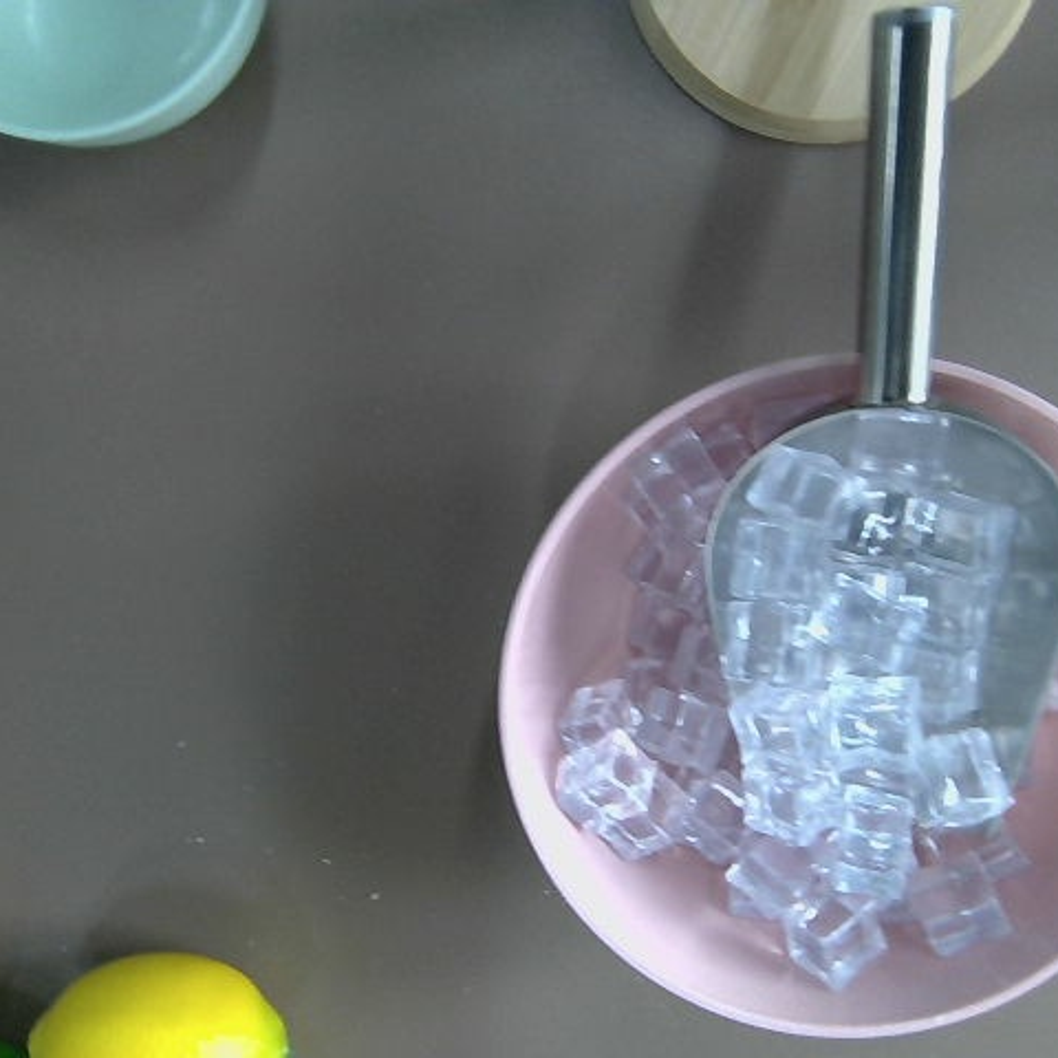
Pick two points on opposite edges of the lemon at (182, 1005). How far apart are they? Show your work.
Actual size ≈ 7.8 cm
Endpoints: (51, 1005), (270, 1005)
Apparent size = 270 - 51 = 219 px
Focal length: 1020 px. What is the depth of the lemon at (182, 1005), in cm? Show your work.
Distance from the camera = focal length * actual size / apparent size = 1020 * 7.8 / 219 = 36.3 cm
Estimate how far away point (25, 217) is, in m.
0.395
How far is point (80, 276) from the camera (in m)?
0.395
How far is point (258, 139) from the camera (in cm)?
38.7
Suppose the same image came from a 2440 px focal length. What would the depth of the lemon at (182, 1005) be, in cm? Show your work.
Distance from the camera = focal length * actual size / apparent size = 2440 * 7.8 / 219 = 86.9 cm
